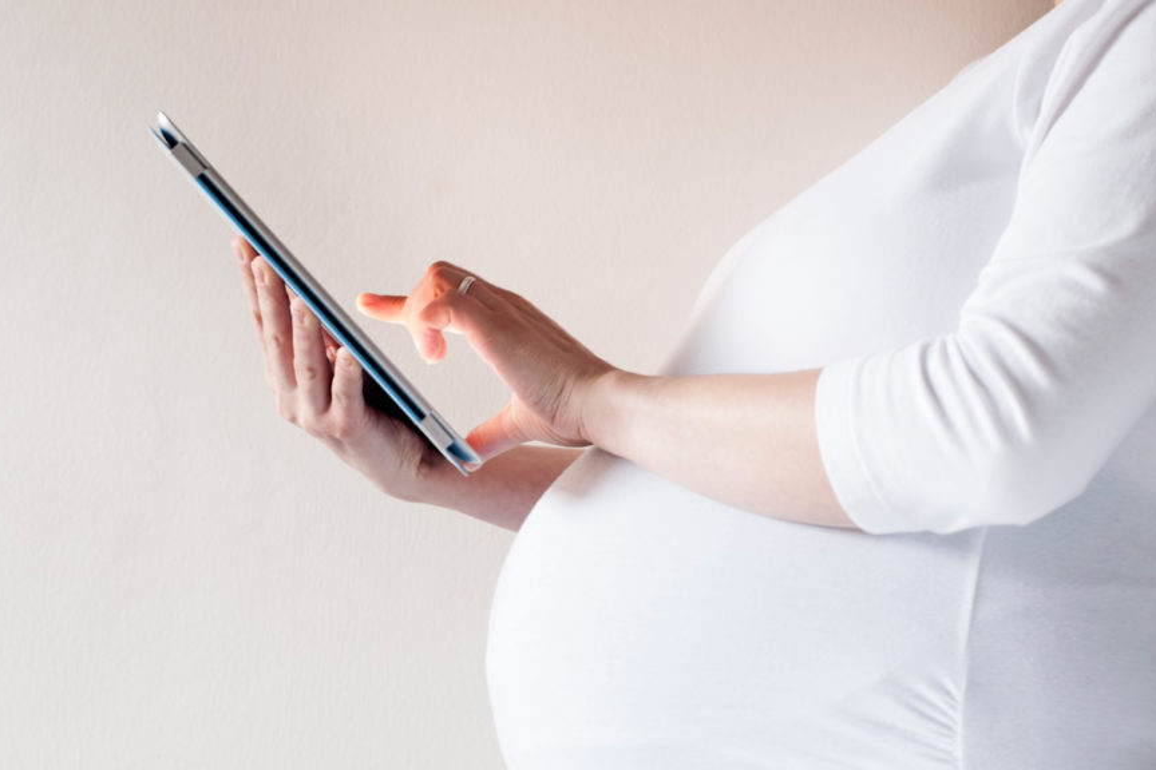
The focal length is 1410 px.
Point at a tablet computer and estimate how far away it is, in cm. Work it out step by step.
Position in the image: (319, 301)
Opposite edges: (157, 115), (472, 469)
Size in the image = sqrt((472 - 157)^2 + (469 - 115)^2) = 474 px
True size: about 23.8 cm
Depth = focal length * true size / size in the image = 1410 * 23.8 / 474 = 70.8 cm
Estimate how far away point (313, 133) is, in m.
0.993
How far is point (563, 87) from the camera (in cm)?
100.7
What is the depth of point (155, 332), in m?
0.992
